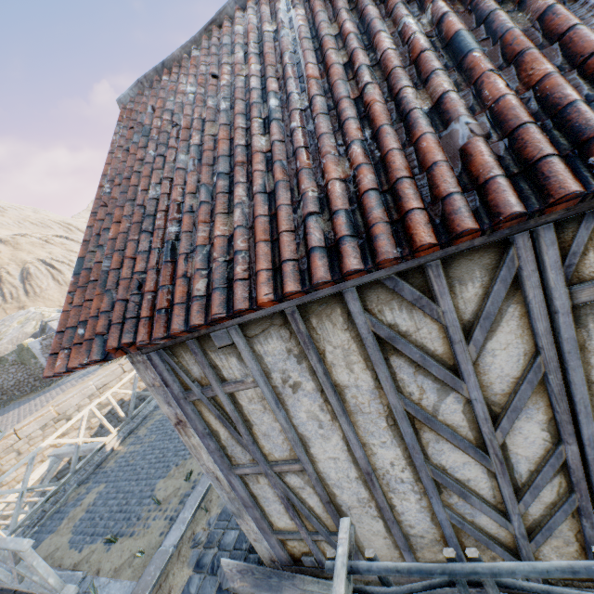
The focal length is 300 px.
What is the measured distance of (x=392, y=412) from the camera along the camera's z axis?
206 centimetres

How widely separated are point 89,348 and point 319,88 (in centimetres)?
286

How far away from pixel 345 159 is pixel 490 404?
1.79 metres

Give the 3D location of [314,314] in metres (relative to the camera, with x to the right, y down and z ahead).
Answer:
(0.11, 0.11, 1.93)

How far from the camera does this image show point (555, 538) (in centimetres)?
209

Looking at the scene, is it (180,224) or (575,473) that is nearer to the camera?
(575,473)

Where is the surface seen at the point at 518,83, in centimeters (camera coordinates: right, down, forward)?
(113, -110, 152)

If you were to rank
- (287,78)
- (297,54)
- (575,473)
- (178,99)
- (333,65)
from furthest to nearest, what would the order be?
(178,99) → (297,54) → (287,78) → (333,65) → (575,473)

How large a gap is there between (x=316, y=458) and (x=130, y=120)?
5053 mm

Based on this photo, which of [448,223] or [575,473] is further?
[575,473]

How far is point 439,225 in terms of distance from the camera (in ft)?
4.77

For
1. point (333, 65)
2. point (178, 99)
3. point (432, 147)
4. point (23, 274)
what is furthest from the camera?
point (23, 274)

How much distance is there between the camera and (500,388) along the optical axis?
5.83 ft

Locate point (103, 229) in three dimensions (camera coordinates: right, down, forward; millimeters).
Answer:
(-2142, -745, 3287)

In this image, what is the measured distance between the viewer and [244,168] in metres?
2.43

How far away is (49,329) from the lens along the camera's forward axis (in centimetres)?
2169

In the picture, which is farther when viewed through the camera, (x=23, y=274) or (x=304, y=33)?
(x=23, y=274)

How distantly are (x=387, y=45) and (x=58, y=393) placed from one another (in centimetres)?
2084

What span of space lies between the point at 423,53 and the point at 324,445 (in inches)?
110

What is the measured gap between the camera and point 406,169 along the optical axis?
5.35ft

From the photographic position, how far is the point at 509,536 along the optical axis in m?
2.20

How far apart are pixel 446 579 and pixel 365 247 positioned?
2.30m

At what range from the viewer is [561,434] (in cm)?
175
